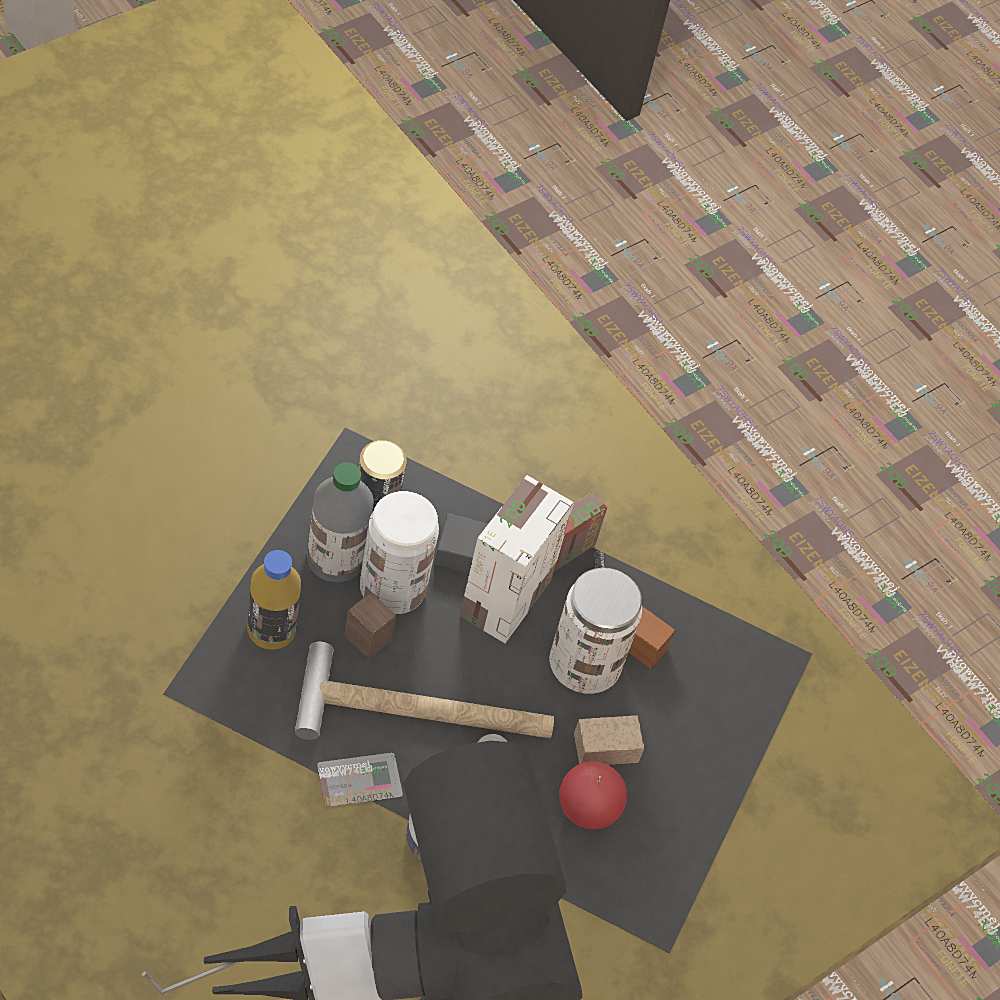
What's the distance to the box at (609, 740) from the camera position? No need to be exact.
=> 8 feet
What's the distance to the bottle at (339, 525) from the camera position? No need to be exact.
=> 8 feet
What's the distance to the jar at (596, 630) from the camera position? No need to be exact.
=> 8 feet
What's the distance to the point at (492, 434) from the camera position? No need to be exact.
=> 9 feet
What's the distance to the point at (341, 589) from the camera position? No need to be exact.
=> 8 feet
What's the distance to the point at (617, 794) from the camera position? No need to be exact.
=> 8 feet
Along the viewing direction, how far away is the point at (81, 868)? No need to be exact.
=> 8 feet
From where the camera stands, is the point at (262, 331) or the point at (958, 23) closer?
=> The point at (262, 331)
